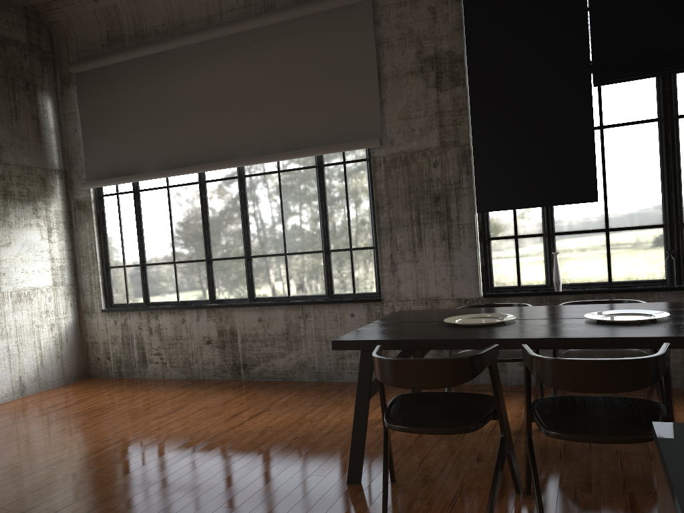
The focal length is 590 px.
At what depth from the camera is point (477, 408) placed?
11.9ft

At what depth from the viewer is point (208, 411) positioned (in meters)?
6.29

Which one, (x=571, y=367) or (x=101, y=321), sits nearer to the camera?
(x=571, y=367)

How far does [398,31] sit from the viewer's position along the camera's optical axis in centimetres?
660

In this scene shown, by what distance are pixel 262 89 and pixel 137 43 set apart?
2.10m

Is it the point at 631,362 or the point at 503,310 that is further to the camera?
the point at 503,310

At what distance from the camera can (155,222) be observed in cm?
821

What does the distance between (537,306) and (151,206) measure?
18.0 feet

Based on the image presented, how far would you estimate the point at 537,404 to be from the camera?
11.7 ft

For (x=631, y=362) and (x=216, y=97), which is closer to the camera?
(x=631, y=362)

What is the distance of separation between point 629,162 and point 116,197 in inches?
259

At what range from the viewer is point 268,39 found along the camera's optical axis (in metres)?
7.15

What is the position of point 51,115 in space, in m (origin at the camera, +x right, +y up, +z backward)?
(-4.13, 2.28, -8.40)

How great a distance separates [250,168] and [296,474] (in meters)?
4.37

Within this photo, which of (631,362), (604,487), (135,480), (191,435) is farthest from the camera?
(191,435)

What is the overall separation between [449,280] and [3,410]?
18.0 ft

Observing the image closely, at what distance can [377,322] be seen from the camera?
4.80 m

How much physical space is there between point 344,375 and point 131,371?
3.29m

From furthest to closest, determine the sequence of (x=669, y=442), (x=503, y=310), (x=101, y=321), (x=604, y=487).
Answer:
(x=101, y=321) → (x=503, y=310) → (x=604, y=487) → (x=669, y=442)

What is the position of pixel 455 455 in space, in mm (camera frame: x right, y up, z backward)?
(858, -1359, -4461)

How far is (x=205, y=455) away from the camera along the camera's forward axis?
4921mm

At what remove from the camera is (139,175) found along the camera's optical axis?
795 centimetres

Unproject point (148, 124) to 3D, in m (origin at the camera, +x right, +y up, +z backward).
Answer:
(-2.60, 2.03, -7.96)
